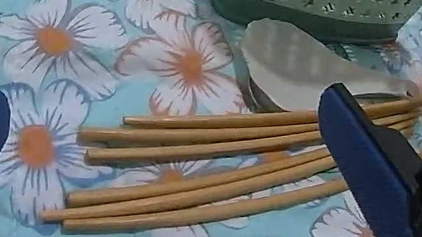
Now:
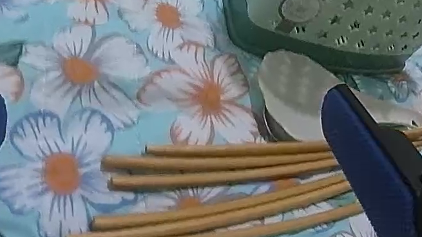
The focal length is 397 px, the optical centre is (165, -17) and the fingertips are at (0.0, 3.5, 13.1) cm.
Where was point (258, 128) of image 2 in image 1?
[242, 98]
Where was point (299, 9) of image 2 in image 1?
out of view
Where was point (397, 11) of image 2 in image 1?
out of view
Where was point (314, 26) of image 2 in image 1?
out of view
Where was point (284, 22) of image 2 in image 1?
out of view
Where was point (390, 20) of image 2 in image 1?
out of view
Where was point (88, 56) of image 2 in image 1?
[63, 25]
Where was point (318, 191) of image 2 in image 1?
[309, 164]
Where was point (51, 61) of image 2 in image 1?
[25, 32]
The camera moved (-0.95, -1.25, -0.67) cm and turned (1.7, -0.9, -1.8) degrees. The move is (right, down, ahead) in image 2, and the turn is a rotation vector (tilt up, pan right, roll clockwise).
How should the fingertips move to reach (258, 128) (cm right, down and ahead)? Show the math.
Same point in image 1: (242, 98)
Lens distortion: too large to triangulate
Depth ≈ 21.7 cm
Right of the camera ≈ 5.4 cm
Down from the camera ≈ 8.5 cm
From the fingertips = (right, down, depth) − fingertips = (5.4, 8.5, 21.7) − (0.0, 3.5, 13.1) = (5.4, 5.0, 8.6) cm
Would the fingertips close on that exact spot? no
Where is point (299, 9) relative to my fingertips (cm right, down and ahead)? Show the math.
Same point in image 1: out of view, so can't triangulate
Depth ≈ 24.3 cm
Right of the camera ≈ 8.6 cm
Down from the camera ≈ 1.7 cm
From the fingertips = (right, down, depth) − fingertips = (8.6, 1.7, 24.3) − (0.0, 3.5, 13.1) = (8.6, -1.8, 11.2) cm
Would the fingertips close on that exact spot? no
